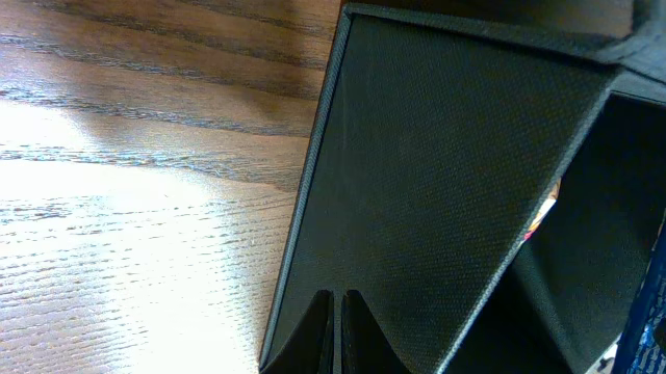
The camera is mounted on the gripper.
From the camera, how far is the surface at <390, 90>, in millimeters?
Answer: 92
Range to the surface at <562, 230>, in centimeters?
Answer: 22.7
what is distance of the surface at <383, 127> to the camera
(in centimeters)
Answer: 9.5
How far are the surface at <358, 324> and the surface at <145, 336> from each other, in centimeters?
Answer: 11.1
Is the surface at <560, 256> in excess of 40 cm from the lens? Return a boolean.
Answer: False
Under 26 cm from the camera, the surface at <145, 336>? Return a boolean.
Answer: True
